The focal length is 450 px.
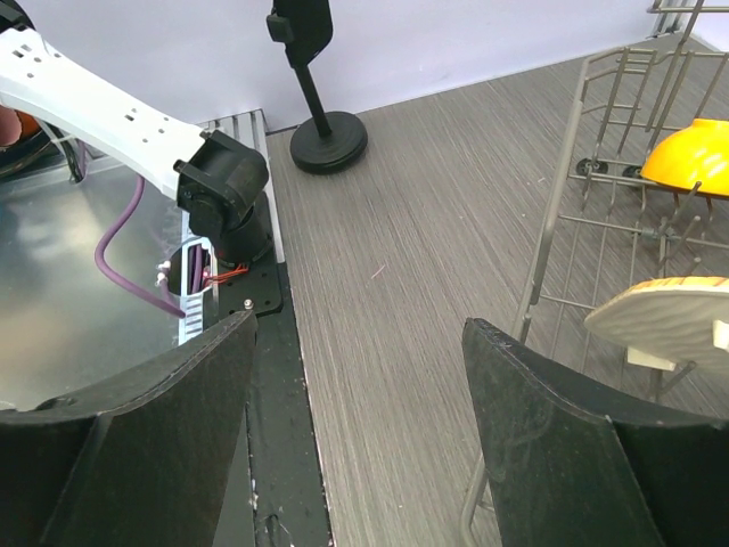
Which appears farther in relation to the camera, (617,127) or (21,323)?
(617,127)

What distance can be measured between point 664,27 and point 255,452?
933 mm

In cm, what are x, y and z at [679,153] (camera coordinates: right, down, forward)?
(29.4, -11.2, 41.4)

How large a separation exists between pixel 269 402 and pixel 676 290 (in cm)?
34.0

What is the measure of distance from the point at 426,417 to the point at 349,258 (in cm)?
20.6

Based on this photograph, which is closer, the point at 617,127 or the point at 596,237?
the point at 596,237

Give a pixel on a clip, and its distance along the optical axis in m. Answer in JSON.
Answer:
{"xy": [299, 23], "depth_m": 0.452}

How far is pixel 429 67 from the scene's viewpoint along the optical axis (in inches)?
29.55

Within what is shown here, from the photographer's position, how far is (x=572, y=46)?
30.71 inches

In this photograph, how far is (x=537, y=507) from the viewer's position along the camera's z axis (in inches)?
3.42

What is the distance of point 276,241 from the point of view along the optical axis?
1.809 ft

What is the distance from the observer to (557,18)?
2.413 feet

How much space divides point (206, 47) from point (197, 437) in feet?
2.262

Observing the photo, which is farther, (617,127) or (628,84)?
(628,84)

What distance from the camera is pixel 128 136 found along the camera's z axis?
1.339ft

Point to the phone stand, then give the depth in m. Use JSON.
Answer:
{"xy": [328, 146], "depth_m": 0.621}

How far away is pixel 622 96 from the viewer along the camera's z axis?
639 mm

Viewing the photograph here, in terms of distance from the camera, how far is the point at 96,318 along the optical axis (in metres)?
0.516

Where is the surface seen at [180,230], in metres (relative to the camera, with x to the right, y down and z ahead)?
(-0.244, -0.055, 0.585)
